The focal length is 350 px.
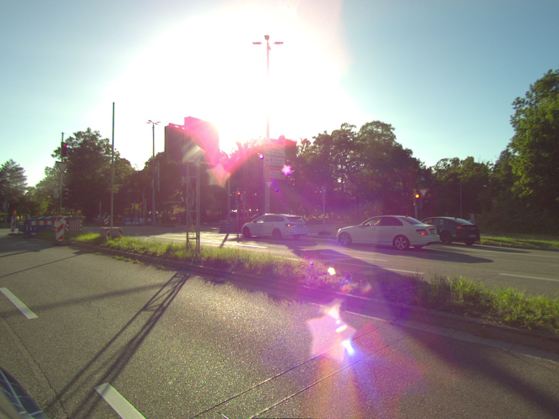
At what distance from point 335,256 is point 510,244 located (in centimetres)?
1166

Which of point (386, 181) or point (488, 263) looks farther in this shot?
point (386, 181)

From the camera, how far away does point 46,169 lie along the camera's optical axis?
64830 mm

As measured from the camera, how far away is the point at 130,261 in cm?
1062

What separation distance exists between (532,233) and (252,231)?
18642 mm

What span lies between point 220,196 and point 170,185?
1040 centimetres

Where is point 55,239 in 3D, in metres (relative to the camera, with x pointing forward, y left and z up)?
(17.92, 11.43, -1.49)

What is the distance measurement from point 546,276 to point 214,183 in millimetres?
58747

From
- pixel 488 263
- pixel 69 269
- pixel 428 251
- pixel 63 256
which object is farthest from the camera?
pixel 428 251

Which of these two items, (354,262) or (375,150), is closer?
(354,262)

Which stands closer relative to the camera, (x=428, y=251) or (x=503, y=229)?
(x=428, y=251)

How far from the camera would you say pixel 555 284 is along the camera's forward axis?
6982 millimetres

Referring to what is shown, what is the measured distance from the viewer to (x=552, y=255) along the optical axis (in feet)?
43.2

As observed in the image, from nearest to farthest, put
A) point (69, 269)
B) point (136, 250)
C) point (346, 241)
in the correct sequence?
point (69, 269) → point (136, 250) → point (346, 241)

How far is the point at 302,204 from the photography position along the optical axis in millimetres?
72461

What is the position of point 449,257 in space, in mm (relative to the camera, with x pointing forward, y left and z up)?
(12096, -5944, -1612)

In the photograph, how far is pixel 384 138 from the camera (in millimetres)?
75196

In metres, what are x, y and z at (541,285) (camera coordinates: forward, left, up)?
(6.90, -5.25, -1.48)

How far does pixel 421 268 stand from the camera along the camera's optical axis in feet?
29.5

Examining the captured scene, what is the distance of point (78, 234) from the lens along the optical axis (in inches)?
693

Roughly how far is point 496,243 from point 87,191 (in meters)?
68.0

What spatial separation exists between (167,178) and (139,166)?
248 inches

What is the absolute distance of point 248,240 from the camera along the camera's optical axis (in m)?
19.7
